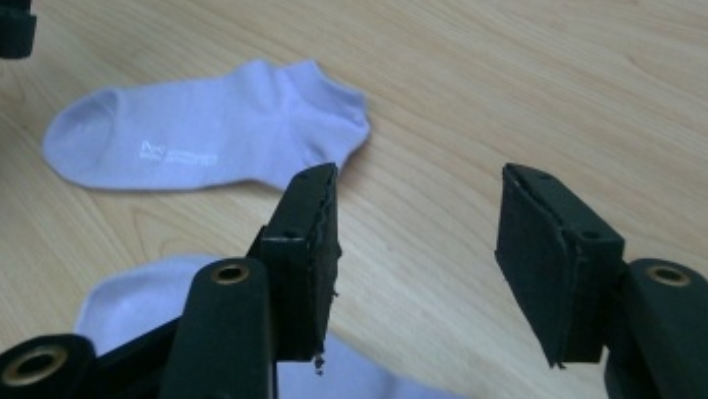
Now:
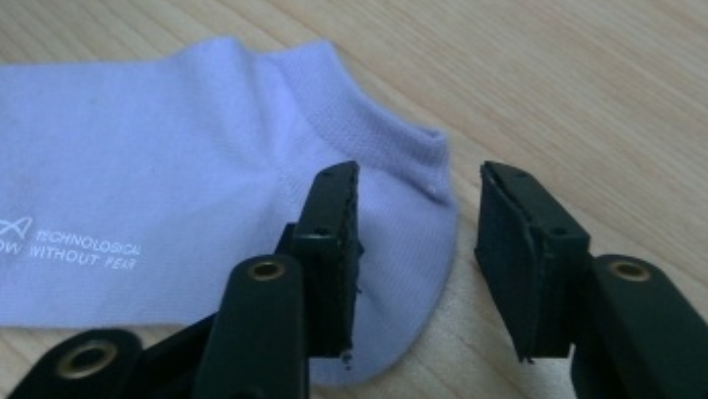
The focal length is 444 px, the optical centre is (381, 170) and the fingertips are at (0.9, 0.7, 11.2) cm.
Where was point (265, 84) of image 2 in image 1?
[279, 80]
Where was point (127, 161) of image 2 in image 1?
[208, 121]
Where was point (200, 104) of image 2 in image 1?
[245, 90]
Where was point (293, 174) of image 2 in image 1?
[292, 116]
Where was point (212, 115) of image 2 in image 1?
[251, 93]
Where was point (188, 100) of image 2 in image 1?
[239, 90]
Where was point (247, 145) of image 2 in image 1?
[268, 104]
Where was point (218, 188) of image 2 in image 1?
[254, 124]
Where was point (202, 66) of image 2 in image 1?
[247, 73]
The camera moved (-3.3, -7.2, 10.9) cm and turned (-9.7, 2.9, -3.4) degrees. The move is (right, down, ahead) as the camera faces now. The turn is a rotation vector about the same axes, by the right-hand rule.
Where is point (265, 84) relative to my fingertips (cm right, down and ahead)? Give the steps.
Match in image 1: (279, 80)
Lens distortion: small
Without the rotation = (279, 80) rotated by (9.7, -2.9, 3.4) degrees = (257, -11)
Shift in y = -11 − 84 = -95 px
Pixels from centre = -11 − 170 = -181 px
Depth = (focal length × move down − pixels from centre × move ahead) / shift = (444 × (-7.2) − (-181) × 10.9) / (-95) = (-3196.8 − (-1972.9)) / (-95) = -1223.9 / (-95) = 12.9 cm
Right of the camera = (x − centre x) × depth / focal length = (265 − 381) × 12.9 / 444 = -3.4 cm
Down from the camera = (y − centre y) × depth / focal length = (84 − 170) × 12.9 / 444 = -2.5 cm
Offset = (right, down, depth) − fingertips = (-3.4, -2.5, 12.9) − (0.9, 0.7, 11.2) = (-4.3, -3.2, 1.7) cm
Would closing now pinch that exact spot? no
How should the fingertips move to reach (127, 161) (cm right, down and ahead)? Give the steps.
Match in image 1: (208, 121)
Lens distortion: small
Without the rotation = (208, 121) rotated by (9.7, -2.9, 3.4) degrees = (180, 29)
Shift in y = 29 − 161 = -132 px
Pixels from centre = 29 − 170 = -141 px
Depth = (focal length × move down − pixels from centre × move ahead) / shift = (444 × (-7.2) − (-141) × 10.9) / (-132) = (-3196.8 − (-1536.9)) / (-132) = -1659.9 / (-132) = 12.6 cm
Right of the camera = (x − centre x) × depth / focal length = (127 − 381) × 12.6 / 444 = -7.2 cm
Down from the camera = (y − centre y) × depth / focal length = (161 − 170) × 12.6 / 444 = -0.3 cm
Offset = (right, down, depth) − fingertips = (-7.2, -0.3, 12.6) − (0.9, 0.7, 11.2) = (-8.1, -1.0, 1.4) cm
Would closing now pinch that exact spot? no
